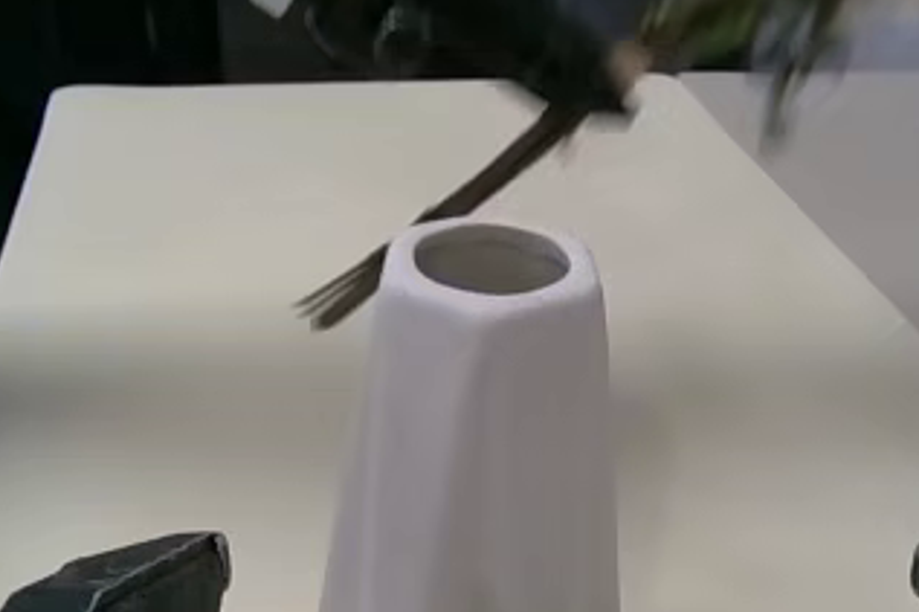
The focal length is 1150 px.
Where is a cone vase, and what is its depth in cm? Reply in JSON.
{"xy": [465, 549], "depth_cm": 21.9}
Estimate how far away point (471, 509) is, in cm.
21.5
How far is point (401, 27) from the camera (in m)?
0.315
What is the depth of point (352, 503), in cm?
23.6
